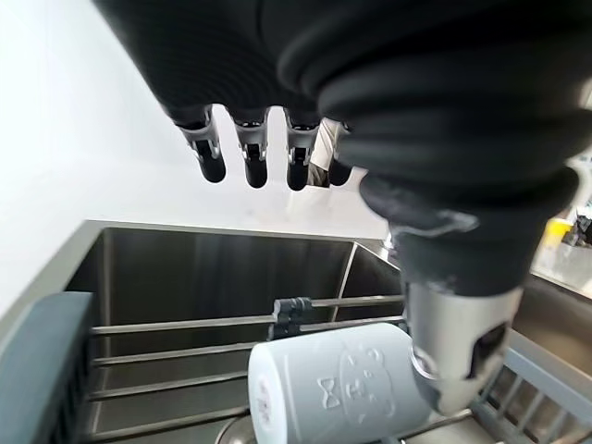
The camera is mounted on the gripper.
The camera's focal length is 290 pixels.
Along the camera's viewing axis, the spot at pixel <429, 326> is 3 inches out.
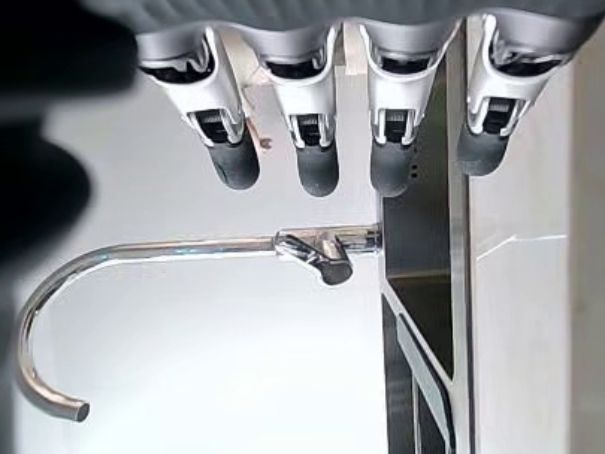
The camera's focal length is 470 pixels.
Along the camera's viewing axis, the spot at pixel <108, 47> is 2 inches out.
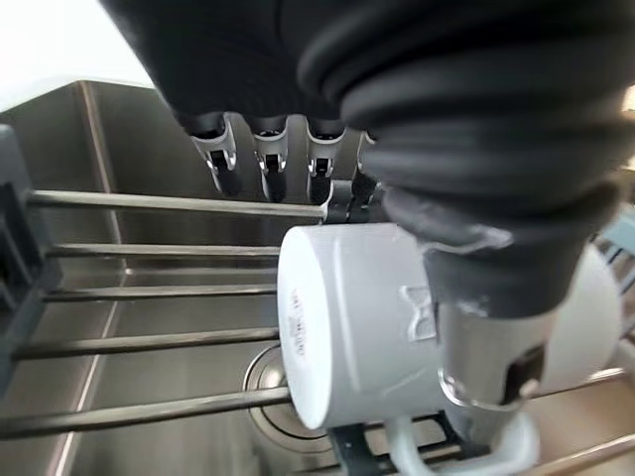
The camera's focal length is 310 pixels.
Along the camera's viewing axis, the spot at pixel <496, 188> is 2 inches out.
